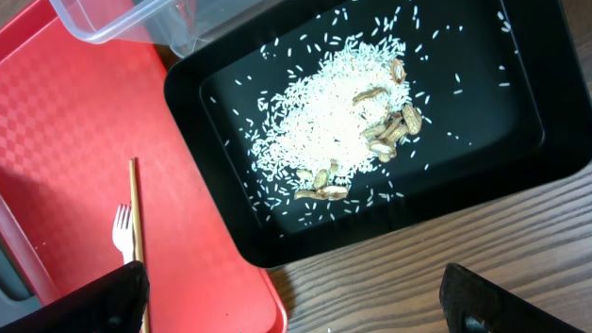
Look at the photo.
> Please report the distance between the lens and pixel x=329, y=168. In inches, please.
10.6 inches.
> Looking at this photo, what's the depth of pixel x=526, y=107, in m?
0.230 metres.
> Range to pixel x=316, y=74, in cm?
25.4 centimetres.
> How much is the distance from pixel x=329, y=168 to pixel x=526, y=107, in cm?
15.7 centimetres.
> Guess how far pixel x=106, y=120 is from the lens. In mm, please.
309 millimetres.
